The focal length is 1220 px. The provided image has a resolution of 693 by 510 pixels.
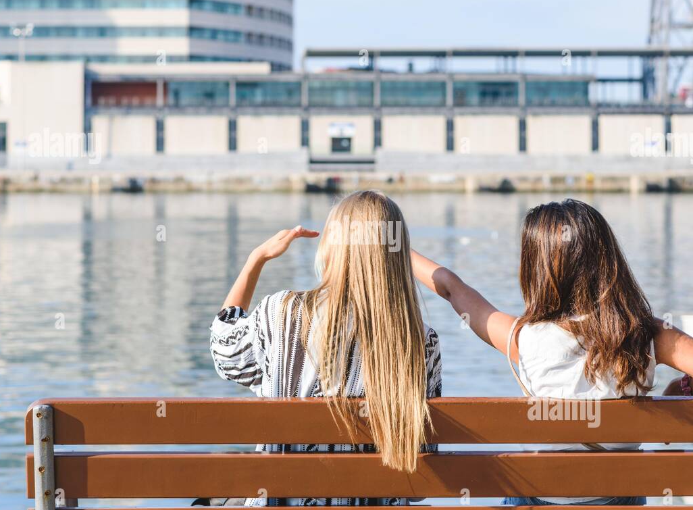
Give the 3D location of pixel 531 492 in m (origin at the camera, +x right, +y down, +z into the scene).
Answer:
(0.71, 0.91, 4.64)

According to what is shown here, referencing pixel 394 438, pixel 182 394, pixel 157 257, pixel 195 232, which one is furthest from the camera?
pixel 195 232

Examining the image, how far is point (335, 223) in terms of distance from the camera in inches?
177

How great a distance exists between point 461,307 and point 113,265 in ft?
99.5

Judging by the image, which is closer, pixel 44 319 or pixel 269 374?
pixel 269 374

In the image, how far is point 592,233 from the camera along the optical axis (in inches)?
181

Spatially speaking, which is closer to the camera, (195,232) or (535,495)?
(535,495)

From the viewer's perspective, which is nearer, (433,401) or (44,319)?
(433,401)

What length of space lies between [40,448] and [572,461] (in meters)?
2.00

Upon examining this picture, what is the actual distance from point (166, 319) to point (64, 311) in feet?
8.72

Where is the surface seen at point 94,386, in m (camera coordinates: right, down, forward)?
(-3.10, 1.62, 14.99)

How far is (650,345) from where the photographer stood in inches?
182

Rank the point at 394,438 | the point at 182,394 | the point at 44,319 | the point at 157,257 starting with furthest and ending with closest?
the point at 157,257 > the point at 44,319 > the point at 182,394 > the point at 394,438

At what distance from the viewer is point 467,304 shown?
4847mm

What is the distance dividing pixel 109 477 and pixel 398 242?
55.3 inches

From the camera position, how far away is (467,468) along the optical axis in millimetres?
4616

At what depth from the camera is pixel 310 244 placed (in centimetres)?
4537

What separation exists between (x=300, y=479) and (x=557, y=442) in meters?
0.98

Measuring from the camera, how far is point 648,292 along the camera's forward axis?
27.1m

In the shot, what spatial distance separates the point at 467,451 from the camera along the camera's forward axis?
182 inches

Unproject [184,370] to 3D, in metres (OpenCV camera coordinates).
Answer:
(-2.15, 1.53, 16.15)

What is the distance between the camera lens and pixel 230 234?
48051mm

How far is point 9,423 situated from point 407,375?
29.9 feet
